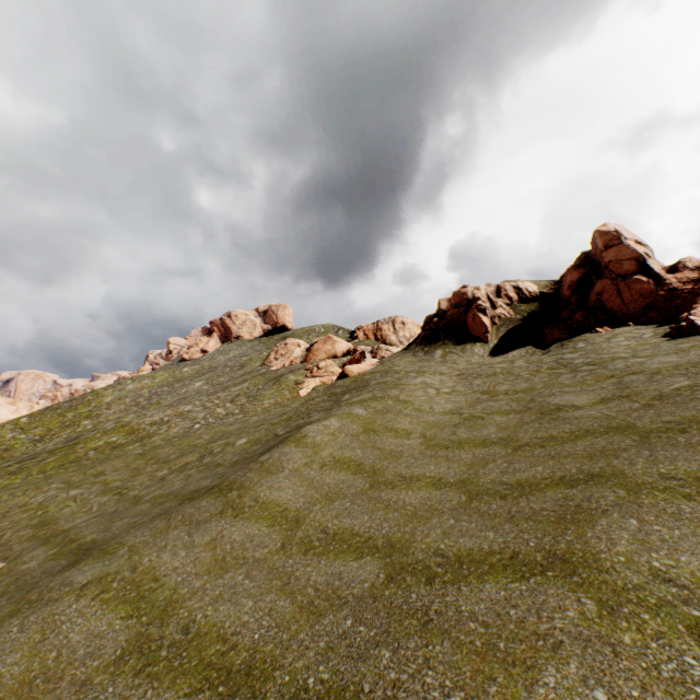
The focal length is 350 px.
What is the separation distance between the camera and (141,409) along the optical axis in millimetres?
60812

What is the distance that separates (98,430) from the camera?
167 ft

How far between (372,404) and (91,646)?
1337 centimetres

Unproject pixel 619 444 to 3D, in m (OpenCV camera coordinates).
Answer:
(6.40, 2.24, 8.30)

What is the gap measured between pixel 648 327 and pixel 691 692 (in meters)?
24.9

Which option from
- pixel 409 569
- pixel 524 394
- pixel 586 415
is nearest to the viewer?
pixel 409 569

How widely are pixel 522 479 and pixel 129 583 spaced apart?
8.94m

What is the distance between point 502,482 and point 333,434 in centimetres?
735

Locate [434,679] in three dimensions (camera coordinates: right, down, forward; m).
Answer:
(0.85, 3.30, 3.50)

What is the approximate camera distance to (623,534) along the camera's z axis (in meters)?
4.95

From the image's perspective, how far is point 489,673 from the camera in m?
3.39

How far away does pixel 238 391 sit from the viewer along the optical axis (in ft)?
175

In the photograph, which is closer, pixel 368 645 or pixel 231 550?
pixel 368 645

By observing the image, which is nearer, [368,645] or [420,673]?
[420,673]

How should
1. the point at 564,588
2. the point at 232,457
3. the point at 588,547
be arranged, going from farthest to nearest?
the point at 232,457 → the point at 588,547 → the point at 564,588

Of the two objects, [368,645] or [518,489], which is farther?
[518,489]

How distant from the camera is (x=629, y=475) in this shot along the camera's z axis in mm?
6676

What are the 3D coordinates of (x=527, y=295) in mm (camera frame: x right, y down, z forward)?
(15488, -4718, 30500)

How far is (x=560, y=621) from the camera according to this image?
3730mm

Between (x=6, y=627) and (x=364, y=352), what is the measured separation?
49.0 meters

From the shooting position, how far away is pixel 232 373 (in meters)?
74.1

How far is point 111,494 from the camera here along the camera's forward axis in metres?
19.1

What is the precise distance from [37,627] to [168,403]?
6018cm
